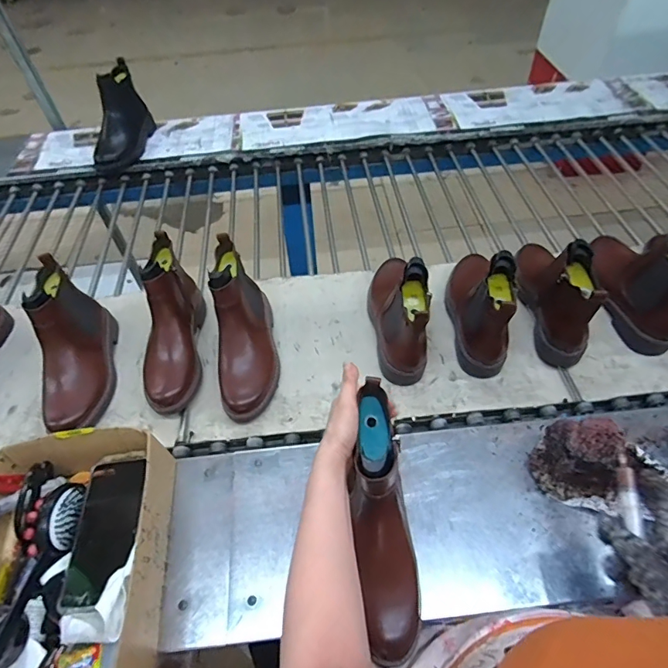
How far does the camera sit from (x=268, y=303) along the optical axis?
0.825 m

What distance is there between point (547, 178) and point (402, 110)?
43.7cm

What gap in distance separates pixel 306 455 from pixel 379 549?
189 mm

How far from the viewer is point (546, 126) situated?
1.174 m

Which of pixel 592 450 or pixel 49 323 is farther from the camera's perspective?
pixel 49 323

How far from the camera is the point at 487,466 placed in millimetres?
614

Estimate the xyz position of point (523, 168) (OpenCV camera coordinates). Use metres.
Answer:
(0.470, -0.408, 1.094)

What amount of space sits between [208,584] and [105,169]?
1016 millimetres

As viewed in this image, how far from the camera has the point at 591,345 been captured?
0.766m

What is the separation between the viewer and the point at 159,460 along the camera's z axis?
1.890ft

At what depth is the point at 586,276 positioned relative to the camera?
0.666 metres

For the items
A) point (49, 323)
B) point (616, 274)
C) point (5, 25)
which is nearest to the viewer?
point (49, 323)

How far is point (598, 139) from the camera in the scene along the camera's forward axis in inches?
45.82

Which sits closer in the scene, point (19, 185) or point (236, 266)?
point (236, 266)

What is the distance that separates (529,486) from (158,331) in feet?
1.957

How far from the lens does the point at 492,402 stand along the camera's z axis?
70.6 cm

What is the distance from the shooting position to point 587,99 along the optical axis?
4.004 feet

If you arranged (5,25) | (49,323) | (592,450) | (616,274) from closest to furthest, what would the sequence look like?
(592,450) < (49,323) < (616,274) < (5,25)

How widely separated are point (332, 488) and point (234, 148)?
997 millimetres

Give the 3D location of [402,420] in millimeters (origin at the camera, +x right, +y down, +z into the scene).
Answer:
(107, 135, 691)

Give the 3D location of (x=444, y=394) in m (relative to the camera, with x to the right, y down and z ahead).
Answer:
(0.180, 0.099, 0.721)

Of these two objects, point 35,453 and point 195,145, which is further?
point 195,145

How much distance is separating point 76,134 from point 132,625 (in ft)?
4.230
